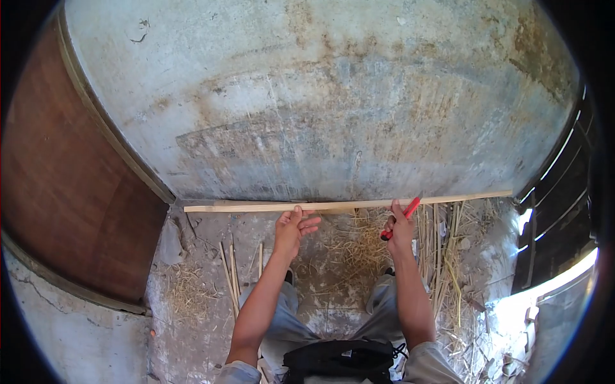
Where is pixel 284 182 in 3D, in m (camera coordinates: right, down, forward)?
(-0.087, -0.052, 1.028)

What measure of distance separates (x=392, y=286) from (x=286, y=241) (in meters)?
0.303

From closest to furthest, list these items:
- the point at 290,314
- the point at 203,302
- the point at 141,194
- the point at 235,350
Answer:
the point at 235,350
the point at 290,314
the point at 203,302
the point at 141,194

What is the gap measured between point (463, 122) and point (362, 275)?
83.4 centimetres

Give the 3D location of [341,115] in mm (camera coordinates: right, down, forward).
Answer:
(148, -277, 669)

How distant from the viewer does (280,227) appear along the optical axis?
1.525 ft

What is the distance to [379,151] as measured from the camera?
78.8 cm

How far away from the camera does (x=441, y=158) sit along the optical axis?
2.474 feet

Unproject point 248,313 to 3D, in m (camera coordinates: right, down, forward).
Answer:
(-0.119, 0.272, 0.373)

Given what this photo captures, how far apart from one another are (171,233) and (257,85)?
3.352ft

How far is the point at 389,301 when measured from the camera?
419 mm

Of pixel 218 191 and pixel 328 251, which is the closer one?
pixel 328 251

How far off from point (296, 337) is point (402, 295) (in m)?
0.301

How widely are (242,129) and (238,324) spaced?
2.240 feet

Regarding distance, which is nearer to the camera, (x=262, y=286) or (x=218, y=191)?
(x=262, y=286)

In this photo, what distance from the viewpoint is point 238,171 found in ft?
3.177

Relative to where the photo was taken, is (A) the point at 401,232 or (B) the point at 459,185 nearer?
(A) the point at 401,232

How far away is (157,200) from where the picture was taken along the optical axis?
3.628 feet

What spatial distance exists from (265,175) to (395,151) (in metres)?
0.628

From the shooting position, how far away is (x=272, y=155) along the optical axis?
865mm

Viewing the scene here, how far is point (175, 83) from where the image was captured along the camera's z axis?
55.3 centimetres

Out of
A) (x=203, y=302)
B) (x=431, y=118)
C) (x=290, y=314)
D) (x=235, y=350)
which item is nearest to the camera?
(x=235, y=350)

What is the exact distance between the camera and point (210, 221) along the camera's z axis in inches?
45.16
